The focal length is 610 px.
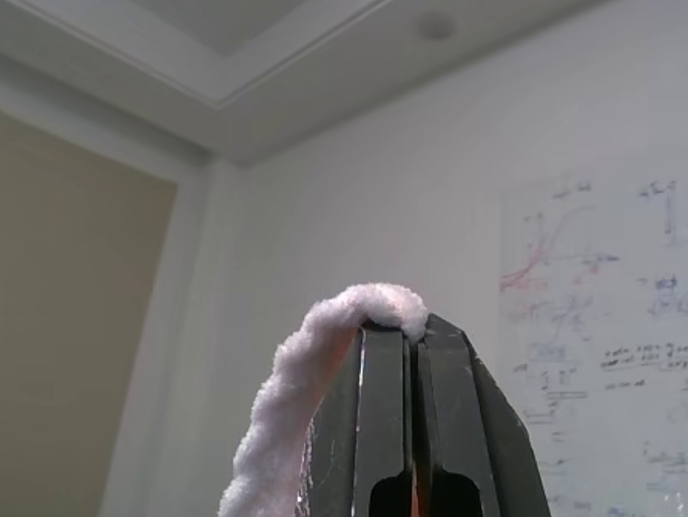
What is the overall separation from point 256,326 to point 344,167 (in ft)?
2.06

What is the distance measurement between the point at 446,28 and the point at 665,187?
29.41 inches

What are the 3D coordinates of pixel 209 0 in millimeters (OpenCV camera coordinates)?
(-434, -827, 1941)

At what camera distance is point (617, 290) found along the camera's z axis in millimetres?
1264

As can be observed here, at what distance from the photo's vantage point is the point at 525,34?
163.7cm

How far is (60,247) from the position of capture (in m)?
2.08

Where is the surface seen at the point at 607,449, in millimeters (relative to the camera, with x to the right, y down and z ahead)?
(523, 381, 1196)

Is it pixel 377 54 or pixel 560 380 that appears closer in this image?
pixel 560 380

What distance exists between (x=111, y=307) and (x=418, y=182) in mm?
1193

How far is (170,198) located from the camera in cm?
241.3

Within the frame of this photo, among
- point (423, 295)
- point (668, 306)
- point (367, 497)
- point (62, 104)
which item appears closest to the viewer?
point (367, 497)

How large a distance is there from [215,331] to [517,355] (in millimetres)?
1279

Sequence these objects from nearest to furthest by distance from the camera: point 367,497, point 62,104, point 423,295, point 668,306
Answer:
point 367,497, point 668,306, point 423,295, point 62,104

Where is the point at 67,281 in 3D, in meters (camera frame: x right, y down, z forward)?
(-0.955, 0.080, 2.073)

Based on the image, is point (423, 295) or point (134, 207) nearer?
point (423, 295)

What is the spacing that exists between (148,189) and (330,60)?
944mm

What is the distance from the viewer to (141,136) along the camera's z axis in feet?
7.77

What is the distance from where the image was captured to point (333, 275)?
190.8 cm

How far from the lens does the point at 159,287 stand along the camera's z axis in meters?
2.29

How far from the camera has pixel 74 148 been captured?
217.2cm

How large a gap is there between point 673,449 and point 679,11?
0.94 metres

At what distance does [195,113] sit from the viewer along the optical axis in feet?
7.13

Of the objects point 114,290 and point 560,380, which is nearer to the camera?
point 560,380
